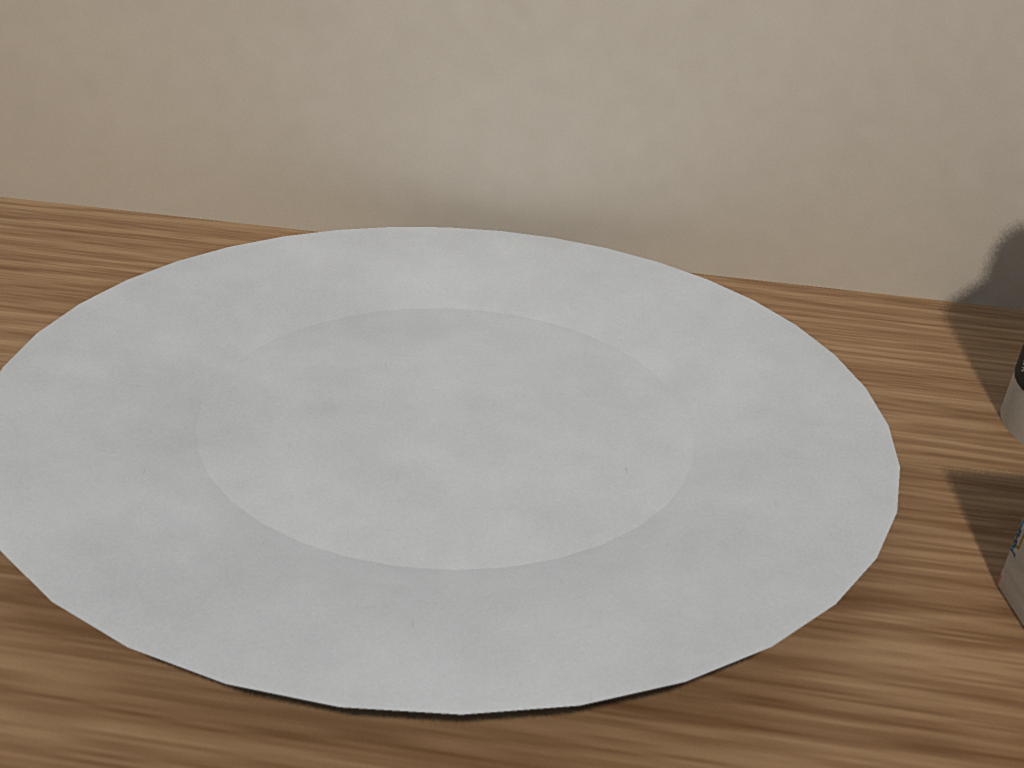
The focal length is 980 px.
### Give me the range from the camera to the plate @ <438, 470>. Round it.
27 cm

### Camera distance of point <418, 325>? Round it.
35 cm

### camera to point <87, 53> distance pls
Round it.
41 cm

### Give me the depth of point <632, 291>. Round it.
37 cm

